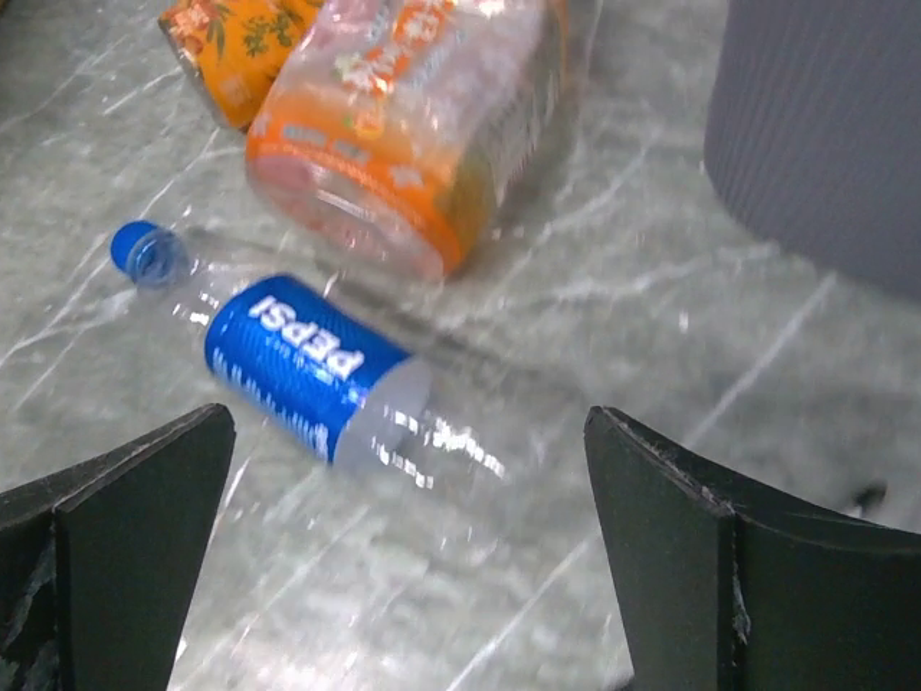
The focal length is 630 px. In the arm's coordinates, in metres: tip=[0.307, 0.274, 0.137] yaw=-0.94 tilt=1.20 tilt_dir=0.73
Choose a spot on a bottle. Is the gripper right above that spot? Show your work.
Bottle: pixel (377, 411)
Where the gripper would land: (490, 478)
Offset right in the image ≈ -0.035 m
Offset up in the image ≈ 0.020 m
Image right, in the arm's axes = (cos(yaw), sin(yaw)) = (cos(-0.94), sin(-0.94)) = (0.590, -0.808)
Image up, in the arm's axes = (-sin(yaw), cos(yaw)) = (0.808, 0.590)
Move = offset right × image right + offset up × image up = -0.035 × (0.590, -0.808) + 0.020 × (0.808, 0.590) = (-0.004, 0.040) m
Goal = tip + move = (0.307, 0.274) + (-0.004, 0.040) = (0.303, 0.314) m
Distance to move = √((-0.004)² + 0.040²) = 0.040 m
Lined up (within 0.02 m)? 0.040 ≥ 0.02, so no
